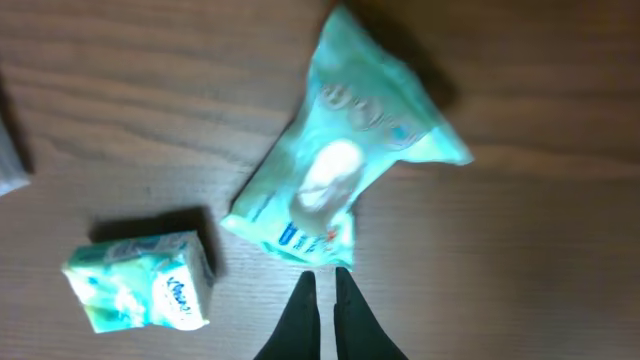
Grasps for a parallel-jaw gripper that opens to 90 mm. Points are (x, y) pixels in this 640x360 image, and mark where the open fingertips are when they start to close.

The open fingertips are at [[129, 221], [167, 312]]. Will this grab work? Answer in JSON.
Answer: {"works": true}

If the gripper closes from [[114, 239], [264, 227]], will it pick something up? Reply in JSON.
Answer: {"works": false, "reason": "finger_hits_object"}

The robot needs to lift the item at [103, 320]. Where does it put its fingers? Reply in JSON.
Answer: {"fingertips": [[68, 251], [215, 246]]}

